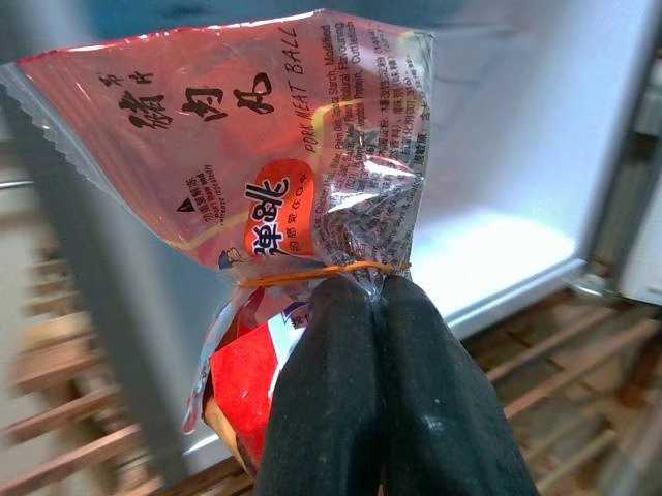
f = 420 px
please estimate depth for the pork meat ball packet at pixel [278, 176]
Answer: Approx. 102 millimeters
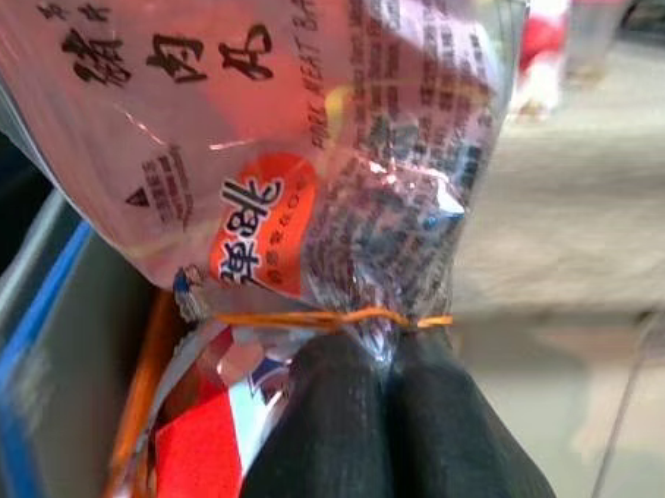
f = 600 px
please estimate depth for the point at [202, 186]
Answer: Approx. 96 millimeters
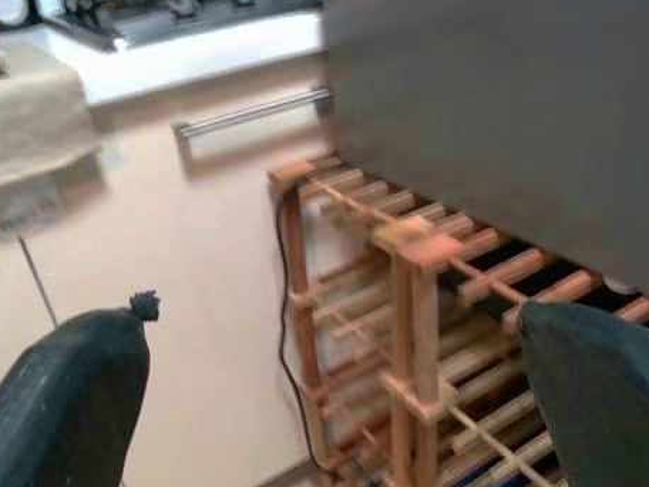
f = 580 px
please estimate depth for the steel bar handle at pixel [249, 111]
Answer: Approx. 650 millimeters
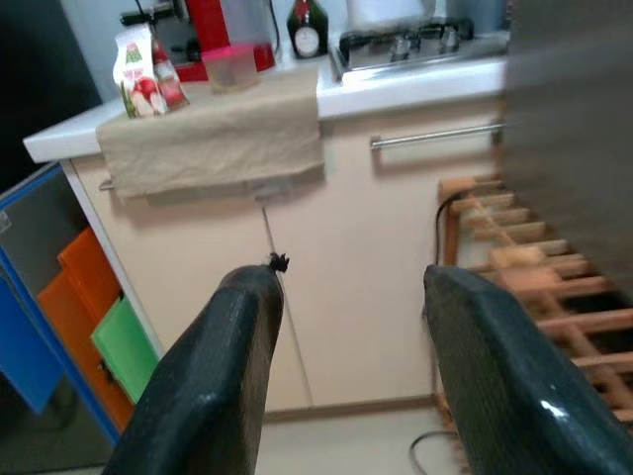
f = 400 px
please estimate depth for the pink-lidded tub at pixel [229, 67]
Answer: Approx. 676 millimeters
